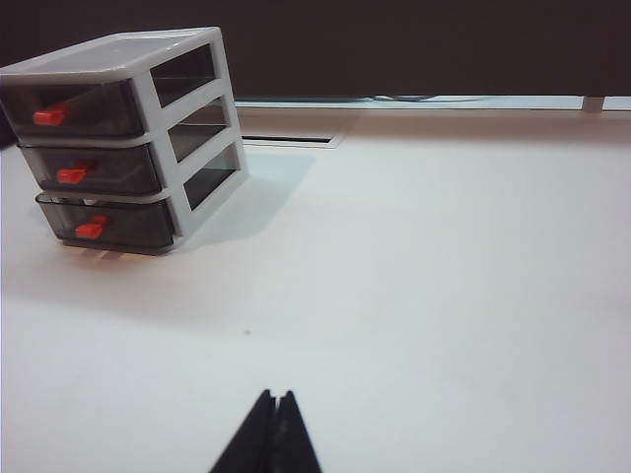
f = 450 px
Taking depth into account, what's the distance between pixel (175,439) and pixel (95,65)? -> approx 25.5 cm
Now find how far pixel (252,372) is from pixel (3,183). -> roughly 48.5 cm
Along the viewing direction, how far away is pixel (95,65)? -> Approximately 31.7 cm.
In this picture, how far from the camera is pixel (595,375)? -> 25.0 cm from the camera.
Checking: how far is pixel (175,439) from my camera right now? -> About 24.1 cm.
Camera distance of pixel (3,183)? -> I'd say 56.6 cm.
